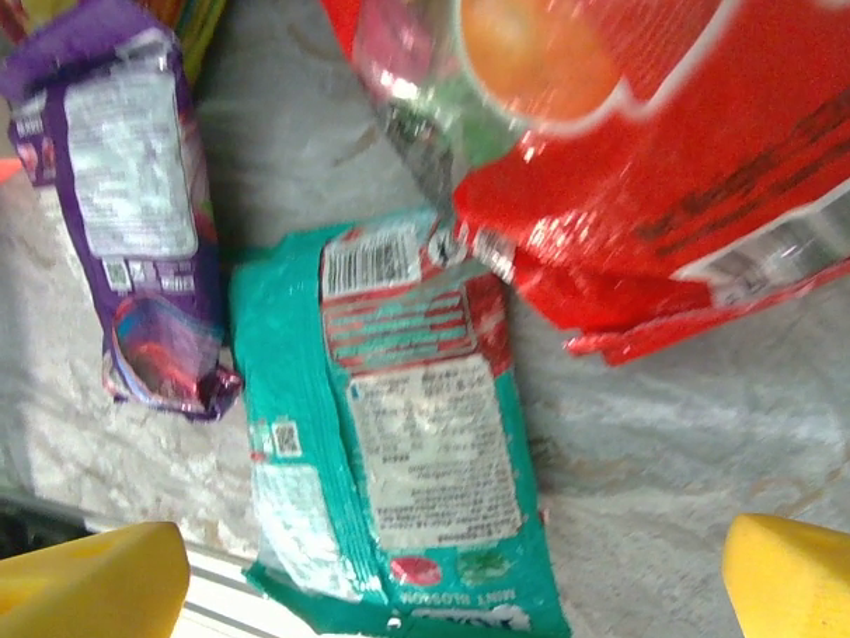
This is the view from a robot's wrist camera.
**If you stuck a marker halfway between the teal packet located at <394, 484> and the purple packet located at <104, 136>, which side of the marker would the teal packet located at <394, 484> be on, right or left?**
right

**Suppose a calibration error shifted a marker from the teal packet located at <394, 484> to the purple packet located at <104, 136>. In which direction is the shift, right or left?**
left

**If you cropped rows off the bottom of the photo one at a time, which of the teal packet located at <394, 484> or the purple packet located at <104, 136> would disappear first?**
the teal packet

